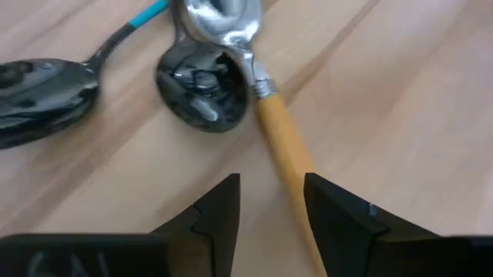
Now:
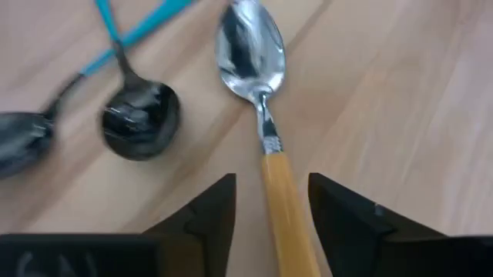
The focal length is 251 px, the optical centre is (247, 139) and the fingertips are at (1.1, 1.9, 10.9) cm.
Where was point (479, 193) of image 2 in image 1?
out of view
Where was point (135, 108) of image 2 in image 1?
[202, 70]
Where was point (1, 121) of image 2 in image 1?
[49, 68]
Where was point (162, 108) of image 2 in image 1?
[229, 75]
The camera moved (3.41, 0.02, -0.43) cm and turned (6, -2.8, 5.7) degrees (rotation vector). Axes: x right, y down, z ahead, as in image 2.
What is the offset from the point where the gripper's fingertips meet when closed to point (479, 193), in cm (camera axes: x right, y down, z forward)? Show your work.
Match in image 1: out of view, so can't triangulate
Depth ≈ 13.1 cm
Right of the camera ≈ 12.3 cm
Down from the camera ≈ 2.9 cm
Offset = (right, down, depth) − fingertips = (12.3, 2.9, 13.1) − (1.1, 1.9, 10.9) = (11.2, 1.0, 2.2) cm
Between the fingers? no
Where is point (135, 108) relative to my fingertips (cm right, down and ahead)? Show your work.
Match in image 1: (202, 70)
Lens distortion: small
Without the rotation = (202, 70) rotated by (-6, 2.8, -5.7) degrees = (210, 102)
Parallax in x = 210 − 135 = 75 px
Pixels from centre = 210 − 247 = -37 px
Depth = (focal length × move right − pixels from centre × move ahead) ÷ parallax = (251 × 3.41 − (-37) × (-0.43)) ÷ 75 = (855.91 − 15.91) ÷ 75 = 840 ÷ 75 = 11.2 cm
Right of the camera = (x − centre x) × depth ÷ focal length = (135 − 247) × 11.2 ÷ 251 = -5.0 cm
Down from the camera = (y − centre y) × depth ÷ focal length = (108 − 139) × 11.2 ÷ 251 = -1.4 cm
Offset = (right, down, depth) − fingertips = (-5.0, -1.4, 11.2) − (1.1, 1.9, 10.9) = (-6.1, -3.3, 0.3) cm
Between the fingers? no
